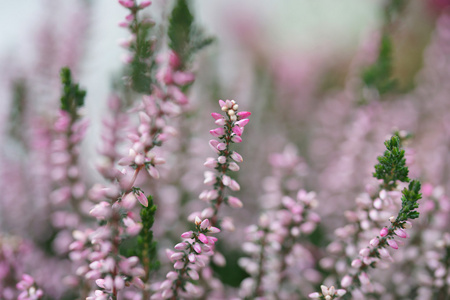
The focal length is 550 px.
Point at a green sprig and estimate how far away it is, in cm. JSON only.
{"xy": [392, 165], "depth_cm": 15.5}
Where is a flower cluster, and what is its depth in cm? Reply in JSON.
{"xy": [224, 159], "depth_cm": 15.5}
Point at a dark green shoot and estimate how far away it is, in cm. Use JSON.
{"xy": [148, 239], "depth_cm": 15.5}
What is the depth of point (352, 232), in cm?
17.9
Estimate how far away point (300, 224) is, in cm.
18.3
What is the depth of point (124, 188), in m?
0.149
